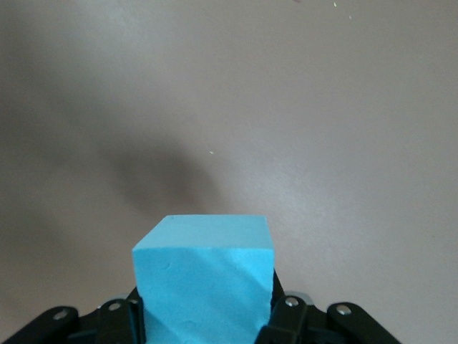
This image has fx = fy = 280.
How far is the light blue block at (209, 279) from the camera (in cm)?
11.9
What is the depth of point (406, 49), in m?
0.319
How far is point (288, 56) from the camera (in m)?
0.317
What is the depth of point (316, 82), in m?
0.319
